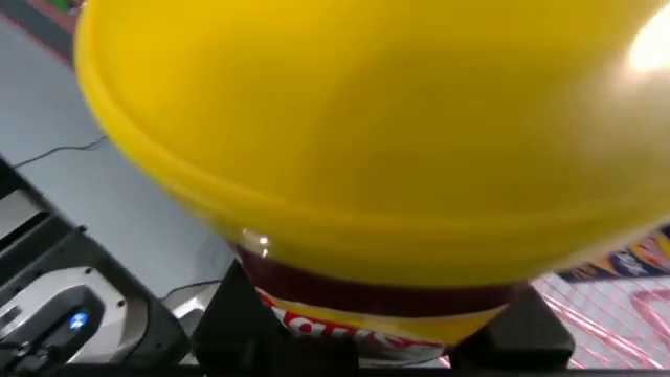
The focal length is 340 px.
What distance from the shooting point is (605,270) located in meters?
0.442

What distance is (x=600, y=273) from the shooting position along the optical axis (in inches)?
17.79
